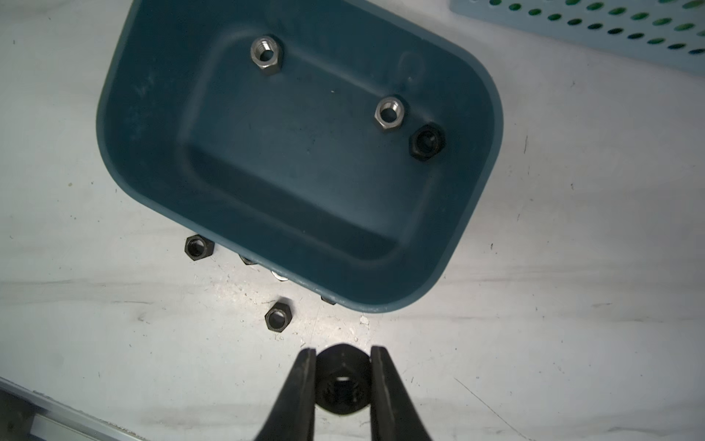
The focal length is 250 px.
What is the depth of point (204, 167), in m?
0.221
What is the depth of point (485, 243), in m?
0.217
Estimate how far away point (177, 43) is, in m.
0.186
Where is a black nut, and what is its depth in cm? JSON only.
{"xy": [426, 142], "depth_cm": 20.6}
